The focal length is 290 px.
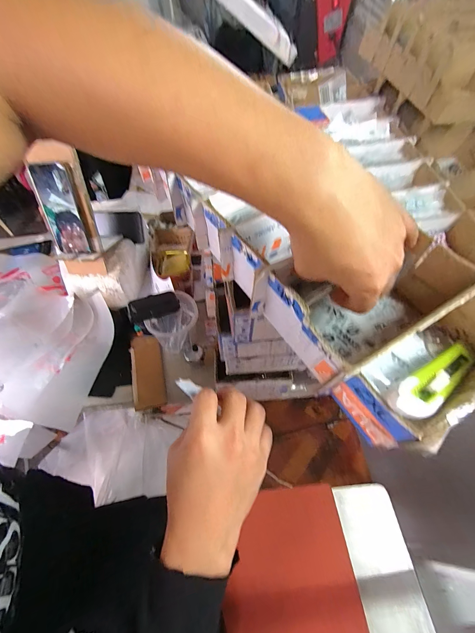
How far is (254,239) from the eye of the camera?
338mm

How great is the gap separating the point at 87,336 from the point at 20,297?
0.208 metres

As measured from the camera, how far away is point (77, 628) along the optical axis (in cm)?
28.2

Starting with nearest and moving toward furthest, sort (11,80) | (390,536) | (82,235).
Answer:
(11,80), (390,536), (82,235)

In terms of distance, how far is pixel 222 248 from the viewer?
0.324 meters

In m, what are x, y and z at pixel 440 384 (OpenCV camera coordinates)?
(0.153, 0.055, 0.226)

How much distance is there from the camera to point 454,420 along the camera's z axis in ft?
0.666

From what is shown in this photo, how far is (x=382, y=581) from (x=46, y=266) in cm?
97.1

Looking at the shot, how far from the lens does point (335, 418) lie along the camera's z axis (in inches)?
51.60

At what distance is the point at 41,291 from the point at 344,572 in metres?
0.822

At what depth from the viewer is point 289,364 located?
520mm

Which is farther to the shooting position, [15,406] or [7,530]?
[15,406]

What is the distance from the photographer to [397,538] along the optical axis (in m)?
0.381

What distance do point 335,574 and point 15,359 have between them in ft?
2.169

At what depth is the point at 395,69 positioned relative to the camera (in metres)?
0.620

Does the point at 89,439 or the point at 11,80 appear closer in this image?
the point at 11,80

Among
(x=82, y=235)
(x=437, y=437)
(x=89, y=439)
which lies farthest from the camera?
(x=89, y=439)

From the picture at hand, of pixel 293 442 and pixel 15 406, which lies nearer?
pixel 15 406

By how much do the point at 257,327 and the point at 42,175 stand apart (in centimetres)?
51.4

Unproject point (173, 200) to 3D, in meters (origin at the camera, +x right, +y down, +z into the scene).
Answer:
(-0.085, -0.144, 0.389)

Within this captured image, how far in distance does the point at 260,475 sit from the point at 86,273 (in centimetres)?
62.1

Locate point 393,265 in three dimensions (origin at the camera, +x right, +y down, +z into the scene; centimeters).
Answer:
(11.6, -3.5, 23.4)

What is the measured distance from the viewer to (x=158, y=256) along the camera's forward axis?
0.760 meters
